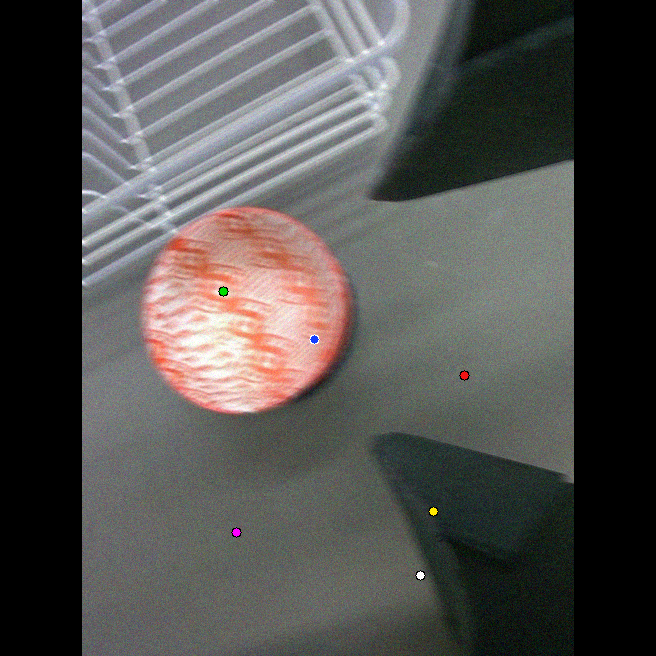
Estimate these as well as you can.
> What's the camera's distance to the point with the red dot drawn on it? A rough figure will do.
About 30 centimeters.
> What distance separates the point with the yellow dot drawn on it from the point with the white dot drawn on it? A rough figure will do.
About 24 centimeters.
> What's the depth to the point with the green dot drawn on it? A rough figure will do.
About 27 centimeters.
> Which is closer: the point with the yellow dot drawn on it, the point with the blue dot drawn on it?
The point with the yellow dot drawn on it.
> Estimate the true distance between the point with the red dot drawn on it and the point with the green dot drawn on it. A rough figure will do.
About 18 centimeters.
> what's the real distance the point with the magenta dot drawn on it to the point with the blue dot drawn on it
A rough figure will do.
About 18 centimeters.
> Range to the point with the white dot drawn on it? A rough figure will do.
About 28 centimeters.
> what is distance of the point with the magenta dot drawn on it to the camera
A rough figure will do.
About 31 centimeters.
